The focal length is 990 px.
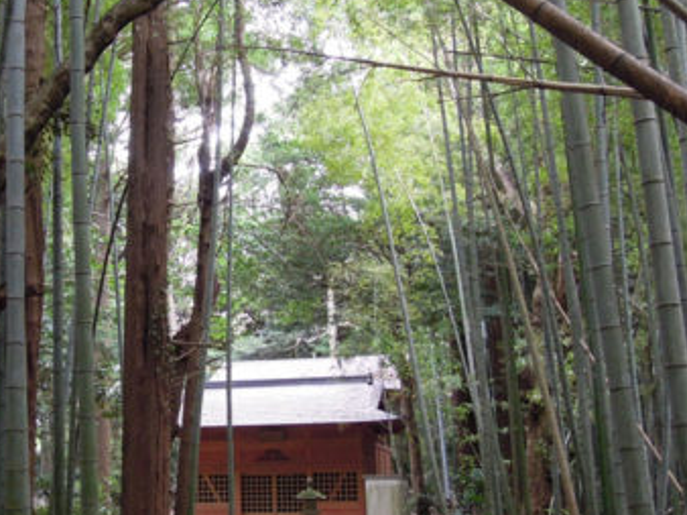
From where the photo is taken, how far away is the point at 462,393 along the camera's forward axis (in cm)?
1168

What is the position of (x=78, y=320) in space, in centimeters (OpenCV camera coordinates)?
(-83, 20, 302)

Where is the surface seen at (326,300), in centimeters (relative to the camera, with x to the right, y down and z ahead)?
(-27, 58, 1371)

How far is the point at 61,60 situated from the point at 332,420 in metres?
8.56

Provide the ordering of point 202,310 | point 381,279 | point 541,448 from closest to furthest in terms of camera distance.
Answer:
point 202,310 → point 541,448 → point 381,279

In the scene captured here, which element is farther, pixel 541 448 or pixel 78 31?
pixel 541 448

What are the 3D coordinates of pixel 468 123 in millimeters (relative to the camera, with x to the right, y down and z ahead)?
(654, -728, 5504)

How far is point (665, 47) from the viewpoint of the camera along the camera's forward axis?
2.86 metres

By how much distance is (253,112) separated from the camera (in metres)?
7.19

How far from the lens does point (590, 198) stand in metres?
2.38

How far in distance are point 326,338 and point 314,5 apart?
30.2ft

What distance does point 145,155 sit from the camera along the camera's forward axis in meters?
5.86

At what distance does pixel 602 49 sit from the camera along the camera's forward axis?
624 millimetres

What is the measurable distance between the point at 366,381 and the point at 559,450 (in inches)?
314

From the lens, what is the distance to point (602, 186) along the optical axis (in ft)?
8.67

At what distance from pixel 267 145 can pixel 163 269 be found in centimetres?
1010

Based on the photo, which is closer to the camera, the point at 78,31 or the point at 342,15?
the point at 78,31

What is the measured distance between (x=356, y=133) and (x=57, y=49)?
5.18m

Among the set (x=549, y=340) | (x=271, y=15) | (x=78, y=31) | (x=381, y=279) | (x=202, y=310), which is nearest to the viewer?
(x=78, y=31)

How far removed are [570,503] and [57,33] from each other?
3847mm

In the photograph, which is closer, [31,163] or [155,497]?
[31,163]

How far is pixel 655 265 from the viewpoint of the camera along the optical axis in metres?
2.30

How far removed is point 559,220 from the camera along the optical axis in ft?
15.3
